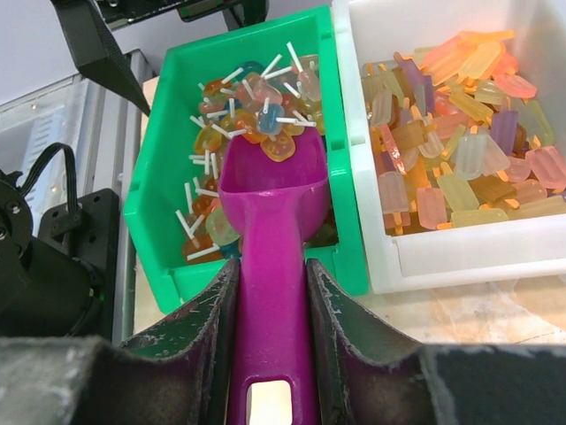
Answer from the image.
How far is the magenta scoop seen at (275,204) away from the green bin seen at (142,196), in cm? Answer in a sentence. The 3D distance between the magenta scoop seen at (275,204) and the green bin seen at (142,196) comes to 9.0 centimeters.
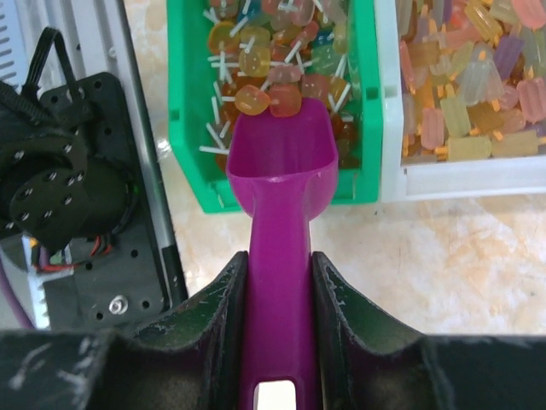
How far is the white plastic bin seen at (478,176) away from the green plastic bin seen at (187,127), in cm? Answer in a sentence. The 3D distance between the white plastic bin seen at (478,176) and the green plastic bin seen at (187,127) comes to 17.7 centimeters.
